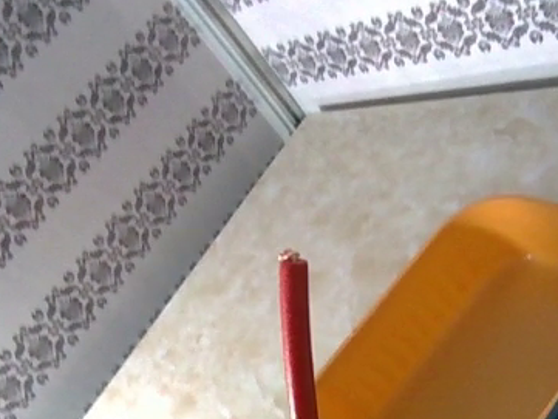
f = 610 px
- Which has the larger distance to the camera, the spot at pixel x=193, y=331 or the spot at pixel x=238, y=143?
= spot at pixel x=238, y=143
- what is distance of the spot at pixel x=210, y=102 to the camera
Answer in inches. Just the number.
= 35.2
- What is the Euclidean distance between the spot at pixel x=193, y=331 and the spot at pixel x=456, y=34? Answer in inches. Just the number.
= 17.3
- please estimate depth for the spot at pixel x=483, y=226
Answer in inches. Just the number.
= 18.3
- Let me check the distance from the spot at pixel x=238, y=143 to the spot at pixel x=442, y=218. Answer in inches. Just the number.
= 16.7
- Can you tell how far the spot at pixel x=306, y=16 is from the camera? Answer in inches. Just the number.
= 30.8
